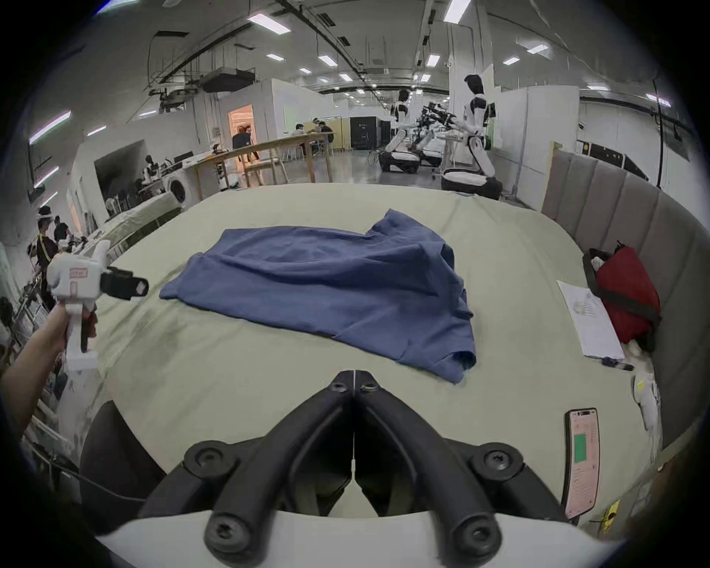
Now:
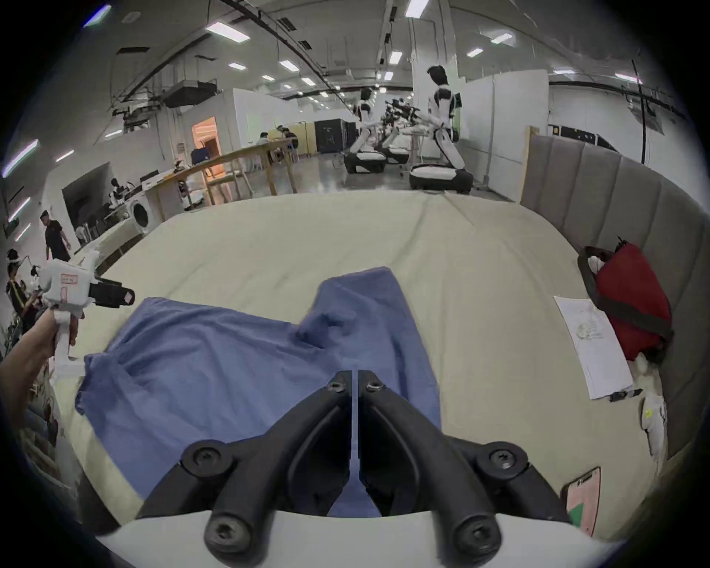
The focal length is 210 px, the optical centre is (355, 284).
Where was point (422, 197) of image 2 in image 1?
[454, 197]
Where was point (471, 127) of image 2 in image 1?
[504, 137]
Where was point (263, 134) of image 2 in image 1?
[298, 126]
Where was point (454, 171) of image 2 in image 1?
[484, 178]
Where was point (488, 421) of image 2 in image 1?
[501, 347]
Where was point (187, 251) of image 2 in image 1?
[245, 219]
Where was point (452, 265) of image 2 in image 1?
[477, 248]
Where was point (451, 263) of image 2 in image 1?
[476, 247]
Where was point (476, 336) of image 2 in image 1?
[492, 293]
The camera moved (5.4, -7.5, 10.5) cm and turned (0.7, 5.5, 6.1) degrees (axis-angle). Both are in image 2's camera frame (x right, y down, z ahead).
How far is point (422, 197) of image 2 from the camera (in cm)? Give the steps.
In image 1: (454, 197)
Lens distortion: too large to triangulate
Depth by eye: about 73.6 cm
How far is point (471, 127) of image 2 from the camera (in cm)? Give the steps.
In image 1: (504, 137)
Lens distortion: too large to triangulate
Depth by eye: about 235.1 cm
